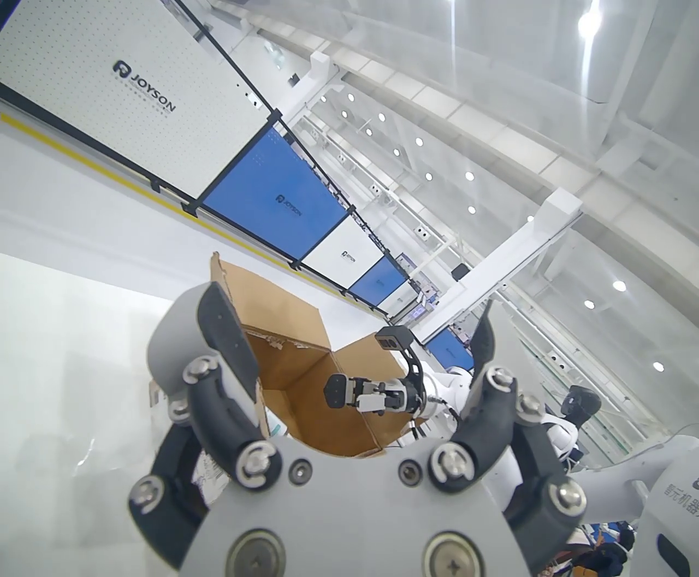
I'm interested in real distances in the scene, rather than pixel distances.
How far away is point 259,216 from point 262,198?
0.203 meters

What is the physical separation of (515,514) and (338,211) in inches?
130.41

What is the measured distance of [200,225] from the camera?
2265 mm

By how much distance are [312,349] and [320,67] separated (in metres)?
7.770

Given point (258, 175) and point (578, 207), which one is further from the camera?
point (578, 207)

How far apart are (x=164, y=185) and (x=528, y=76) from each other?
537.4cm

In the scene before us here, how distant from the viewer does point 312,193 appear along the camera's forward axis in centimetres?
283.2

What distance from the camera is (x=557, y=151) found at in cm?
453.2

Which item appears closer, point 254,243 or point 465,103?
point 254,243

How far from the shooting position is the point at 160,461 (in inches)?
2.74

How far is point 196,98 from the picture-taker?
175.7cm

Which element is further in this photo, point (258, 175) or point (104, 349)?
point (258, 175)

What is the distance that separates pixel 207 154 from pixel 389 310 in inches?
185.14

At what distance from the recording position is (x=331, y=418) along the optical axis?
1.802ft

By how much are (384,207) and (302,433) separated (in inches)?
268.92

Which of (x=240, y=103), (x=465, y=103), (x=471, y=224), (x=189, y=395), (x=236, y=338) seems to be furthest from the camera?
(x=471, y=224)

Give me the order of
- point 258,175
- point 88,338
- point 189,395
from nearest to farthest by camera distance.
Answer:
point 189,395
point 88,338
point 258,175

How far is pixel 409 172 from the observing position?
7086 millimetres

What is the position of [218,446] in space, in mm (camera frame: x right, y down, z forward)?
(-35, 40, 64)

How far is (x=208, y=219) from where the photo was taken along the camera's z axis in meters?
2.437

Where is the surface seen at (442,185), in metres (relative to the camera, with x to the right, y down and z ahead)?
(2.240, -2.692, 6.797)

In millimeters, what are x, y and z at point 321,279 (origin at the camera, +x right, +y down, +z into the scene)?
(-550, -140, 4147)

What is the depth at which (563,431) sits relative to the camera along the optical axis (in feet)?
4.751
